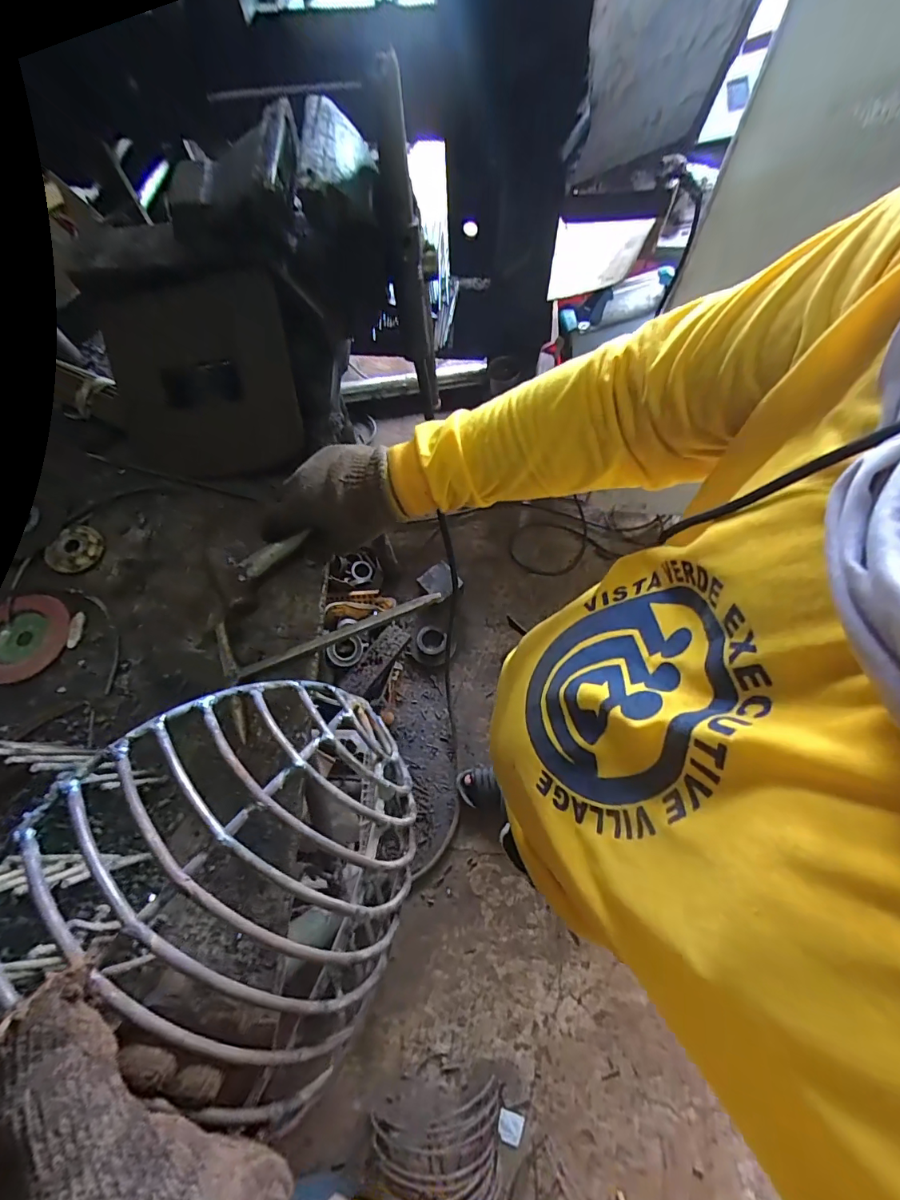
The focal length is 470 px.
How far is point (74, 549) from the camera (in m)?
0.501
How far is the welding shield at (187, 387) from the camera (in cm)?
49.4
